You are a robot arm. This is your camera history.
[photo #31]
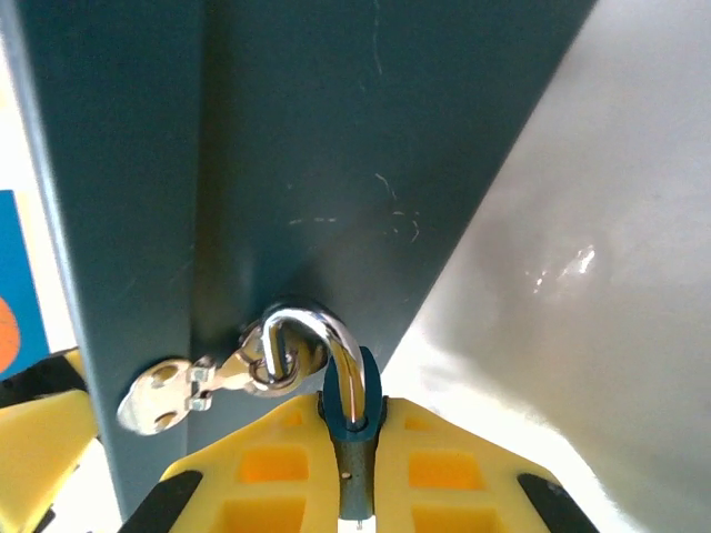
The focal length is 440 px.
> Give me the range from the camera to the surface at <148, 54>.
The camera is 43 millimetres from the surface at <148, 54>.
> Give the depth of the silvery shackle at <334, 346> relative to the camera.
Roughly 74 millimetres from the viewpoint.
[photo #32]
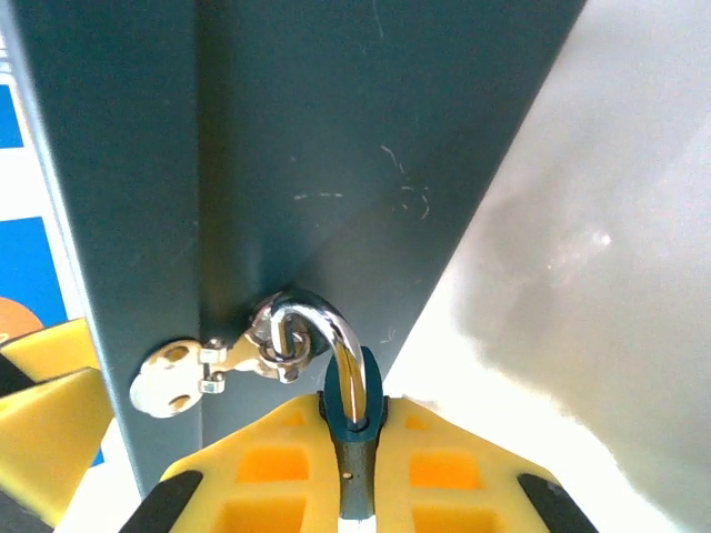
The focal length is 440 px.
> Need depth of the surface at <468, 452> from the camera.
That's 69 millimetres.
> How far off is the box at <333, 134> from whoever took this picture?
It's about 58 millimetres away.
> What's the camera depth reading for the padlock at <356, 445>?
The padlock at <356, 445> sits about 72 millimetres away.
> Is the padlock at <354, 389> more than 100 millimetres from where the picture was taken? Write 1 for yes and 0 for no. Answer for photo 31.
0
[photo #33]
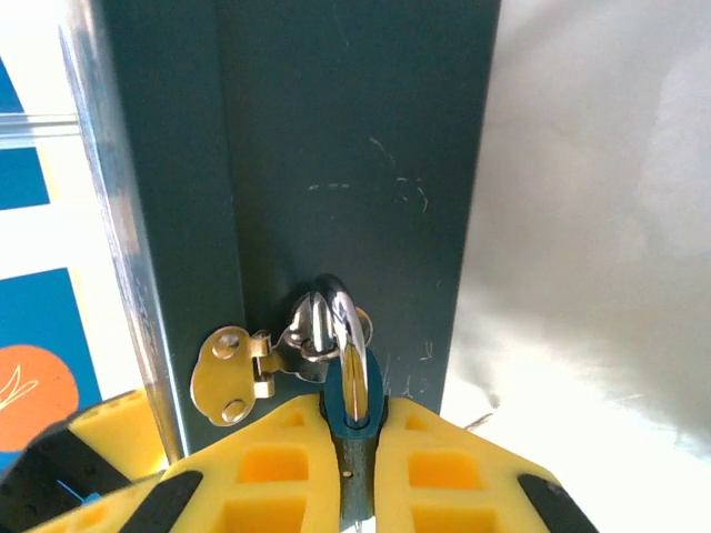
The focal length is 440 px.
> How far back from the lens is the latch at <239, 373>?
88 millimetres from the camera.
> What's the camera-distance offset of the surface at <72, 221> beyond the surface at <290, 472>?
Roughly 662 millimetres farther from the camera.
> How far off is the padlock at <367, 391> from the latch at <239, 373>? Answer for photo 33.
They're about 27 millimetres apart.
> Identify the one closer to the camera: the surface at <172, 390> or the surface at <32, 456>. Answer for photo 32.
The surface at <172, 390> is in front.
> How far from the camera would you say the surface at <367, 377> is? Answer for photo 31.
Its depth is about 82 millimetres.
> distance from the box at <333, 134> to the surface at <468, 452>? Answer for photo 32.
Best guess: 53 millimetres.
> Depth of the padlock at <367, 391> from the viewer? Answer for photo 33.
Around 79 millimetres.
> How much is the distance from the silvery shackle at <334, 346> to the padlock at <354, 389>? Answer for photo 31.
My estimate is 8 millimetres.
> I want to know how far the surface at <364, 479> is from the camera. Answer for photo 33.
Maybe 74 millimetres.
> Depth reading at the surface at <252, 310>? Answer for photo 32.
Maybe 77 millimetres.
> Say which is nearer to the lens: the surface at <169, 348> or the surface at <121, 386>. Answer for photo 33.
The surface at <169, 348>, it seems.
